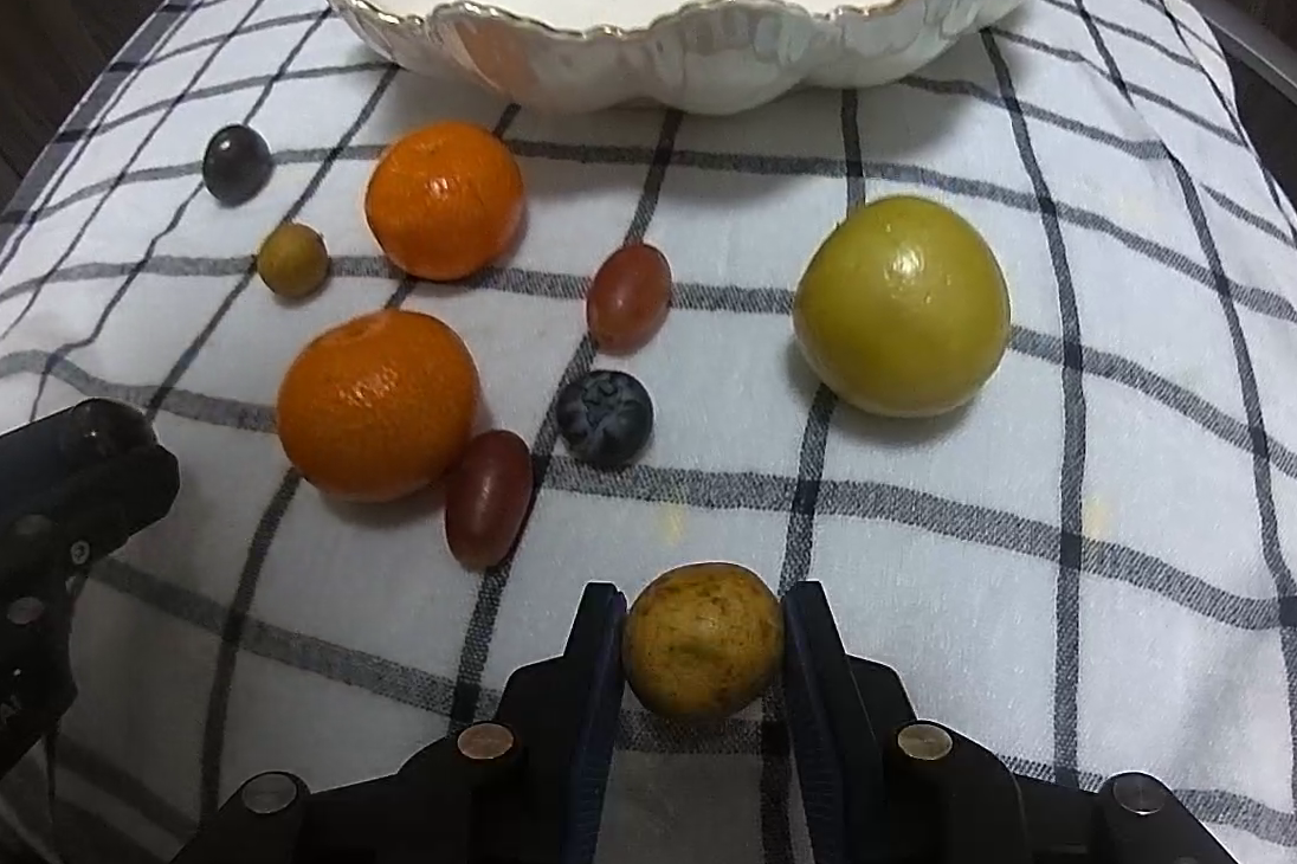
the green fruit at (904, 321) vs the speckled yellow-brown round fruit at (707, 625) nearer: The speckled yellow-brown round fruit
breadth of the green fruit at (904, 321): 4.3 cm
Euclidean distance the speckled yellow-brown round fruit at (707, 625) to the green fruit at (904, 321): 6.9 cm
